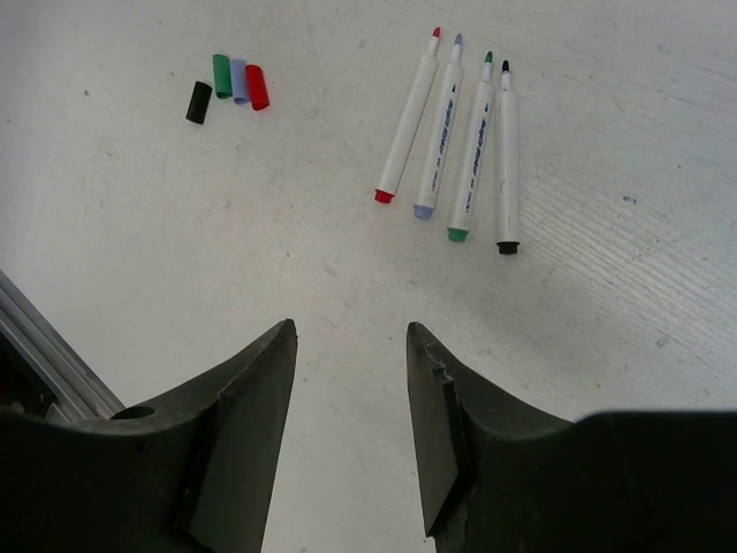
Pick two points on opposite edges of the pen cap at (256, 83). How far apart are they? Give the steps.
Actual span: about 3.3 cm
Edge pixels: (252, 65), (262, 109)
Span in the image = sqrt((262 - 252)^2 + (109 - 65)^2) = 45 px
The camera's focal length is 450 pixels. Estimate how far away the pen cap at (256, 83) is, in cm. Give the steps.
Distance = focal length * actual span / span in the image = 450 * 3.3 / 45 = 33.0 cm
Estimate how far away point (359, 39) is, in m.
0.303
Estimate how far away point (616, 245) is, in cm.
24.3
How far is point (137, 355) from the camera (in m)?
0.386
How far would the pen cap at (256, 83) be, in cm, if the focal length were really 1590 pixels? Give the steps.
Distance = focal length * actual span / span in the image = 1590 * 3.3 / 45 = 116.6 cm
